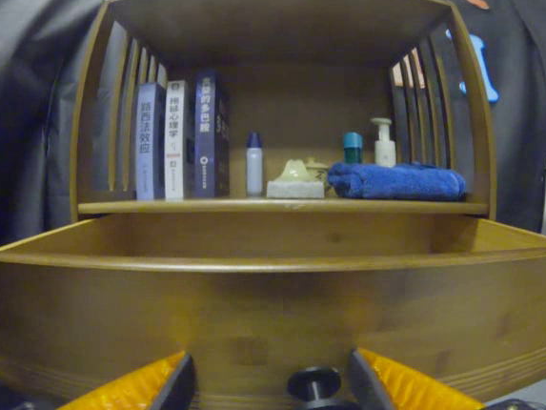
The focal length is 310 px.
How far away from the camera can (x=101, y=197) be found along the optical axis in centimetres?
40.4

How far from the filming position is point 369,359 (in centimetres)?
12.7

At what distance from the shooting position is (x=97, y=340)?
5.32 inches

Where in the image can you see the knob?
[317,408]

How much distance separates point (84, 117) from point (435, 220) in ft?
1.77

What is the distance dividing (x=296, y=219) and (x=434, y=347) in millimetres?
322

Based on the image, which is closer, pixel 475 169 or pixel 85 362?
pixel 85 362

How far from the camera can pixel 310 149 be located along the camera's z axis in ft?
2.25

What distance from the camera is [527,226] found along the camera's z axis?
30.64 inches

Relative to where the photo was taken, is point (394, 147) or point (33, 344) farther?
point (394, 147)

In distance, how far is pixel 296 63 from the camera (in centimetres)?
67.5

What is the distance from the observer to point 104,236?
350mm

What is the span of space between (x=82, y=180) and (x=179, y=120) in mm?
229

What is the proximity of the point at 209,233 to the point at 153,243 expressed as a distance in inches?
3.53

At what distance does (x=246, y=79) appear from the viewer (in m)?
0.67

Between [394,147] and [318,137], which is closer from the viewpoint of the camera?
[394,147]

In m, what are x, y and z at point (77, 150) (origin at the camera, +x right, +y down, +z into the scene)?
(-0.244, -0.087, 0.333)

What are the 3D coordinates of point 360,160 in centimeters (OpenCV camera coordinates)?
(17.4, -10.5, 60.5)
